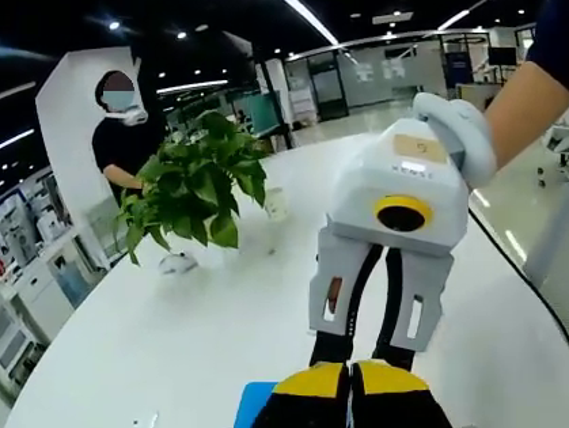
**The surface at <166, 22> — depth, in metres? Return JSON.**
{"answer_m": 2.985}

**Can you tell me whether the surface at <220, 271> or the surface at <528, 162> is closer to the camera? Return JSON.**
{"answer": "surface at <220, 271>"}

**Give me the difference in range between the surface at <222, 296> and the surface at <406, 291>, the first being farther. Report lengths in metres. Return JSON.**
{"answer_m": 0.409}

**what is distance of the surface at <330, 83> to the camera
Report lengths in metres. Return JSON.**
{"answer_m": 5.988}

